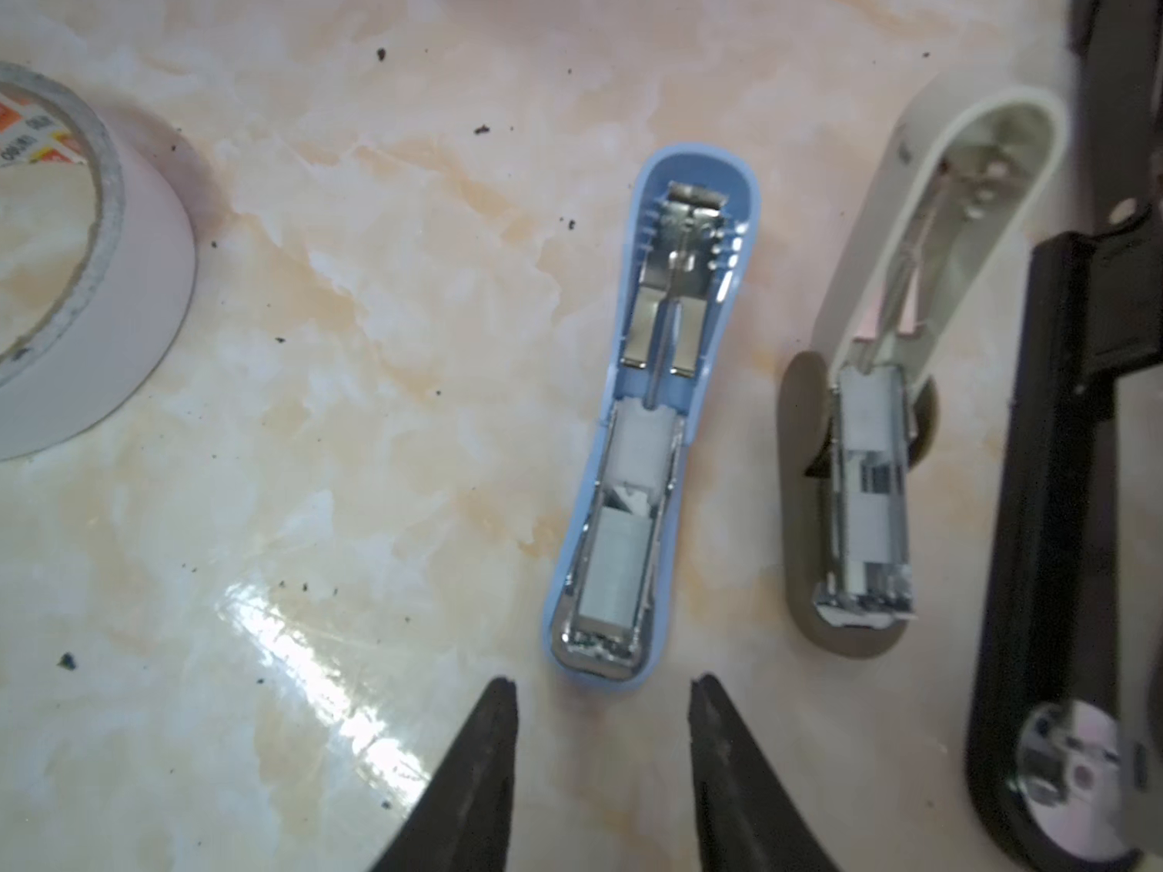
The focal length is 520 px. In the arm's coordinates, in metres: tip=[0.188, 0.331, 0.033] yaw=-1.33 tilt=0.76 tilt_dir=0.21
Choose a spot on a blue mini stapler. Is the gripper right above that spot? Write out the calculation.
Blue mini stapler: pixel (693, 209)
Where the gripper would land: (592, 686)
Gap right in the image: about 0.023 m
Gap up in the image: about 0.093 m
Image right, in the arm's axes = (cos(yaw), sin(yaw)) = (cos(-1.33), sin(-1.33)) = (0.238, -0.971)
Image up, in the arm's axes = (-sin(yaw), cos(yaw)) = (0.971, 0.238)
Move = gap right * image right + gap up * image up = 0.023 * (0.238, -0.971) + 0.093 * (0.971, 0.238) = (0.096, 0.000) m
Target = tip + move = (0.188, 0.331) + (0.096, 0.000) = (0.284, 0.331) m
Distance to move = sqrt(0.096^2 + 0.000^2) = 0.096 m
Lined up (within 0.02 m)? 0.096 >= 0.02, so no
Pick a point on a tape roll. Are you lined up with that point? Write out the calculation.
Tape roll: pixel (119, 319)
Where the gripper would land: (592, 686)
Gap right in the image: about -0.110 m
Gap up in the image: about 0.076 m
Image right, in the arm's axes = (cos(yaw), sin(yaw)) = (cos(-1.33), sin(-1.33)) = (0.238, -0.971)
Image up, in the arm's axes = (-sin(yaw), cos(yaw)) = (0.971, 0.238)
Move = gap right * image right + gap up * image up = -0.110 * (0.238, -0.971) + 0.076 * (0.971, 0.238) = (0.048, 0.125) m
Target = tip + move = (0.188, 0.331) + (0.048, 0.125) = (0.236, 0.456) m
Distance to move = sqrt(0.048^2 + 0.125^2) = 0.134 m
Lined up (within 0.02 m)? 0.134 >= 0.02, so no
